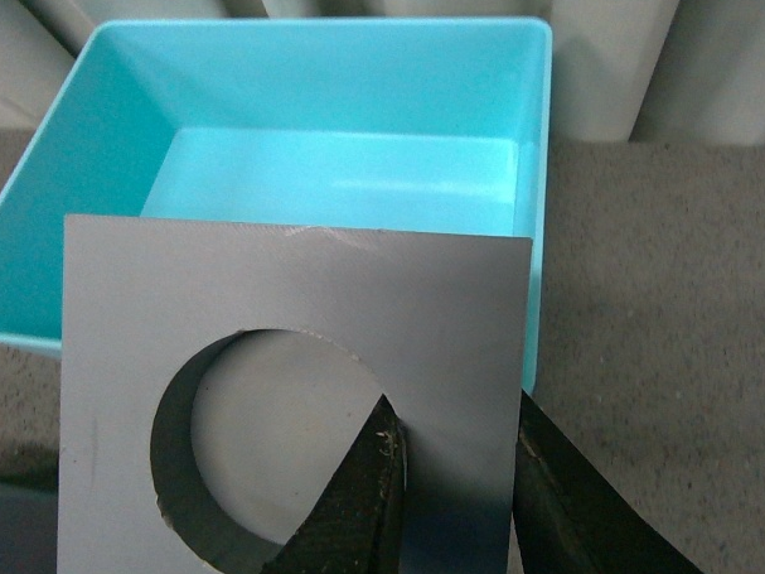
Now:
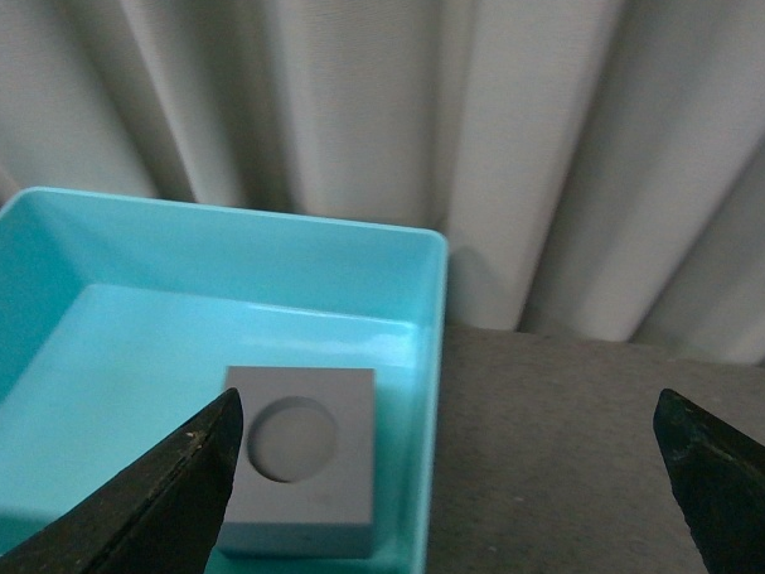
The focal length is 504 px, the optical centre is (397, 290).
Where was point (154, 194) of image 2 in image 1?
[227, 15]
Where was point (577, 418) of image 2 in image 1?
[700, 230]
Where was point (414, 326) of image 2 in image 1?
[514, 142]
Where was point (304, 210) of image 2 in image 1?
[385, 13]
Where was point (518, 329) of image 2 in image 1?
[632, 139]
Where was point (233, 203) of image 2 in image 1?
[311, 14]
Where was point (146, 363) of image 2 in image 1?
[246, 200]
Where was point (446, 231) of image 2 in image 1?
[551, 19]
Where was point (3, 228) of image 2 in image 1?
[91, 71]
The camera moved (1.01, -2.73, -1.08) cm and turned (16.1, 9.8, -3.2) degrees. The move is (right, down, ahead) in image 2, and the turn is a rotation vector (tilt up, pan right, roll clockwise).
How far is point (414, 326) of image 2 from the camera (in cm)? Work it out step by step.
In image 1: (514, 142)
Lens distortion: small
Corrected for the turn = (514, 142) rotated by (-16.1, -9.8, 3.2) degrees = (426, 294)
Parallax in y = 294 - 326 = -32 px
Pixels from centre = 294 - 290 = 4 px
Depth = (focal length × move down - pixels from centre × move ahead) / parallax = (504 × (-2.73) - 4 × (-1.08)) / (-32) = (-1375.92 - (-4.32)) / (-32) = -1371.6 / (-32) = 42.9 cm
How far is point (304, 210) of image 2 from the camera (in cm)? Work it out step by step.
In image 1: (385, 13)
Lens distortion: small
Corrected for the turn = (385, 13) rotated by (-16.1, -9.8, 3.2) degrees = (313, 171)
Parallax in y = 171 - 210 = -39 px
Pixels from centre = 171 - 290 = -119 px
Depth = (focal length × move down - pixels from centre × move ahead) / parallax = (504 × (-2.73) - (-119) × (-1.08)) / (-39) = (-1375.92 - 128.52) / (-39) = -1504.44 / (-39) = 38.6 cm
